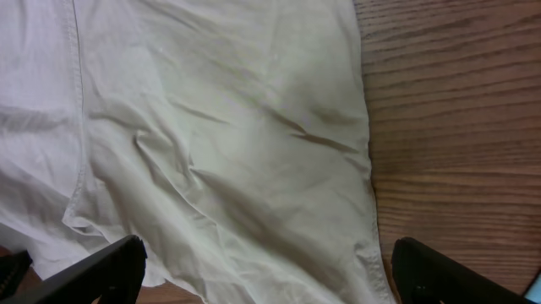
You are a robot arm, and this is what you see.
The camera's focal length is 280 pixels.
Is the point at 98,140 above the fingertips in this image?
yes
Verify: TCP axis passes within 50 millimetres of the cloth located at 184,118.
no
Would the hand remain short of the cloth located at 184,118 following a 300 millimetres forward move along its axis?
no
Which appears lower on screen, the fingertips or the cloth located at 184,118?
the fingertips
